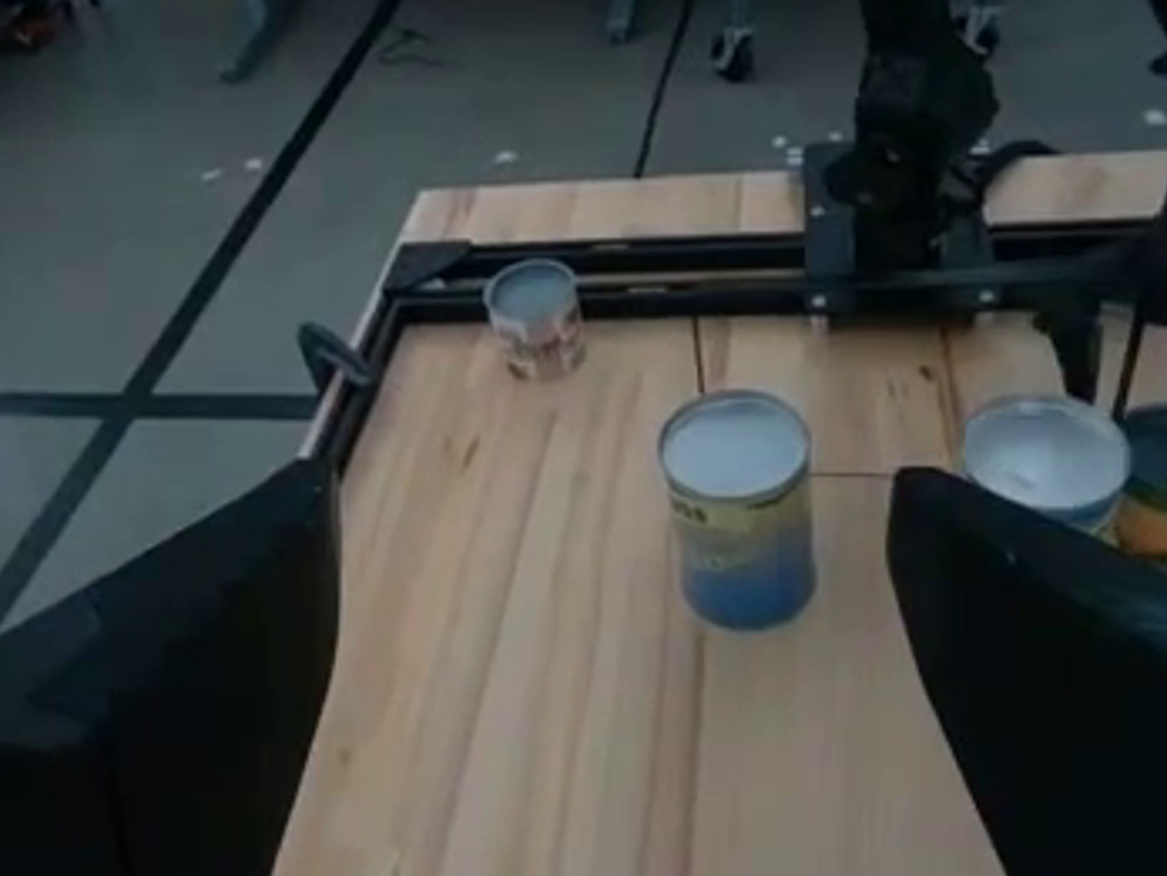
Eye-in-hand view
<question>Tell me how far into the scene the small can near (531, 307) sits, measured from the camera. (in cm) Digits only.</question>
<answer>75.2</answer>
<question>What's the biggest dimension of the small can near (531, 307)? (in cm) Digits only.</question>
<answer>8.1</answer>
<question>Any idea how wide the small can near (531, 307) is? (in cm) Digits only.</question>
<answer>5.8</answer>
